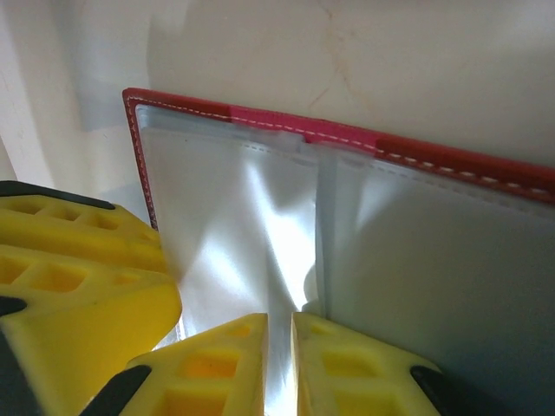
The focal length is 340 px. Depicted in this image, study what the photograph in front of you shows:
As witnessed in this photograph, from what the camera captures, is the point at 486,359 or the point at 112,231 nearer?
the point at 486,359

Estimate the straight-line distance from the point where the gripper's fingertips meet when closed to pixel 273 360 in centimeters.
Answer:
2.7

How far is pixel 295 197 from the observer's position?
0.08 m

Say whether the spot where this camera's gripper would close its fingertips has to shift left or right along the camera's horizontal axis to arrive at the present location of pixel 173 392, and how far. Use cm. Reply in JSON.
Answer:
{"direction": "left", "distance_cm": 1.9}

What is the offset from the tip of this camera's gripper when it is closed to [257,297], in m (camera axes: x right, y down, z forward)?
(-0.007, -0.005, 0.015)

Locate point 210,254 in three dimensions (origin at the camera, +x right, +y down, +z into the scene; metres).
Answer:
(-0.023, 0.016, 0.121)

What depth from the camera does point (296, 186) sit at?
0.08 m

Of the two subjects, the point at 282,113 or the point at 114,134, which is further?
the point at 114,134

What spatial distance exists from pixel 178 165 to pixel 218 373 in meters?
0.07

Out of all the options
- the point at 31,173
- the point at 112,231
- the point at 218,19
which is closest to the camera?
the point at 218,19

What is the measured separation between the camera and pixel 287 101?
77 mm

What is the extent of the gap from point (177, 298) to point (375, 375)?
5.7 cm

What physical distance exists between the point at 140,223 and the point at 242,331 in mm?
62

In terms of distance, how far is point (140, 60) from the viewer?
0.12 meters

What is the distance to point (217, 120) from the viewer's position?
9.6 centimetres

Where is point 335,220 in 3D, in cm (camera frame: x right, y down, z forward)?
(1.3, 0.3, 7.6)

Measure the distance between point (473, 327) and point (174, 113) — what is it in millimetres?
100

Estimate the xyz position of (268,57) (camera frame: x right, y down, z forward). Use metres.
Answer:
(-0.002, -0.034, 0.076)

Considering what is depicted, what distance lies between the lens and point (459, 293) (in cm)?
6.1

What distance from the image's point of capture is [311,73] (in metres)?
0.07

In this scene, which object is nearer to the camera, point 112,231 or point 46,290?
point 46,290

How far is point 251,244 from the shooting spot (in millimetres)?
103

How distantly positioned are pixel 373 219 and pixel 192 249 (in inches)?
3.07

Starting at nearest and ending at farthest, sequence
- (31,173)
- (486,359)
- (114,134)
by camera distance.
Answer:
1. (486,359)
2. (114,134)
3. (31,173)

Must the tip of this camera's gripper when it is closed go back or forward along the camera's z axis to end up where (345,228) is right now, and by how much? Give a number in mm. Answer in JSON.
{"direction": "back", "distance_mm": 19}

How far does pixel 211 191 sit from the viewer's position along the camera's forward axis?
0.11 meters

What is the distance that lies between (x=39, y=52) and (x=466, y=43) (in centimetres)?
25.1
